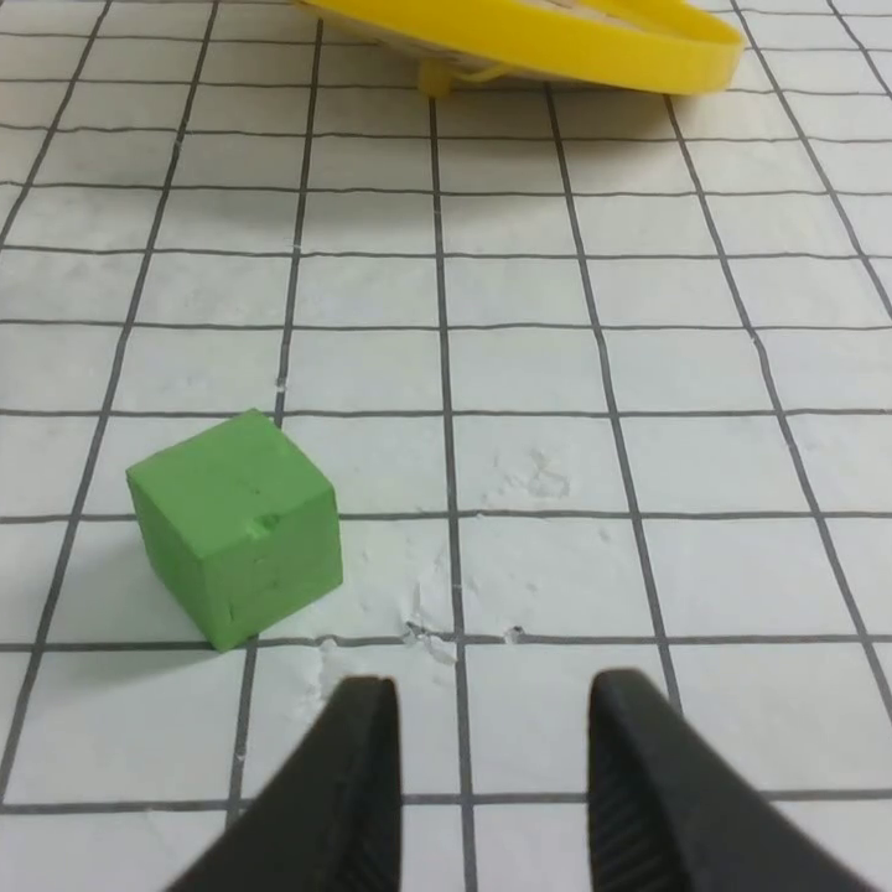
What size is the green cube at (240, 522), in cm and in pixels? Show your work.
Actual size ~ 4.7 cm
Endpoints: (192, 438), (291, 612)
Size in pixels = sqrt((291 - 192)**2 + (612 - 438)**2) = 200 px
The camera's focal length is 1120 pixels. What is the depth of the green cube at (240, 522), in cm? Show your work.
Distance from the camera = focal length * actual size / size in pixels = 1120 * 4.7 / 200 = 26.3 cm
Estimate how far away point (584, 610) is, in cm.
27.5
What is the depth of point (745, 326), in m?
0.362
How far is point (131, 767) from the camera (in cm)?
24.1
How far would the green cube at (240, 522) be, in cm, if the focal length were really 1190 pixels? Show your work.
Distance from the camera = focal length * actual size / size in pixels = 1190 * 4.7 / 200 = 28.0 cm
